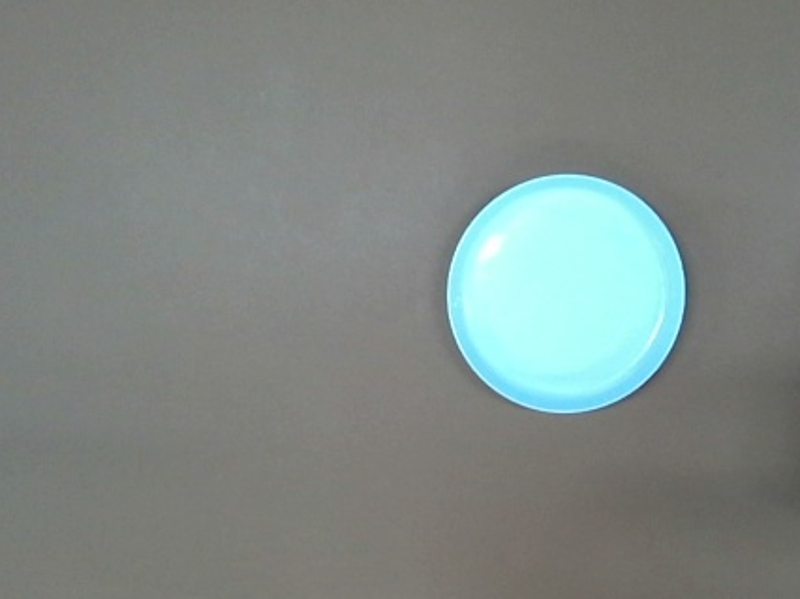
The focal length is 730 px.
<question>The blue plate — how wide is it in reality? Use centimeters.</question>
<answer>18.5 centimeters</answer>
